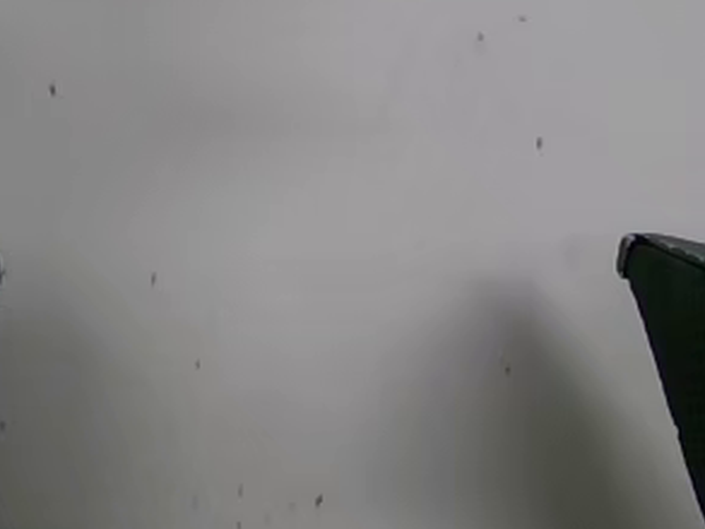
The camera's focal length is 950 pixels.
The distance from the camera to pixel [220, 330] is 11 cm.
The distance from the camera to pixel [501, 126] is 14 cm.
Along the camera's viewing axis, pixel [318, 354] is 11 cm out.
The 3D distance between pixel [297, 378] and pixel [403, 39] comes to 6 cm.
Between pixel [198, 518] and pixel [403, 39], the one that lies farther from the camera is pixel [403, 39].
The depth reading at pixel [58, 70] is 13 cm.
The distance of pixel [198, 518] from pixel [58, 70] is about 6 cm.
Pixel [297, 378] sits 11 cm from the camera.
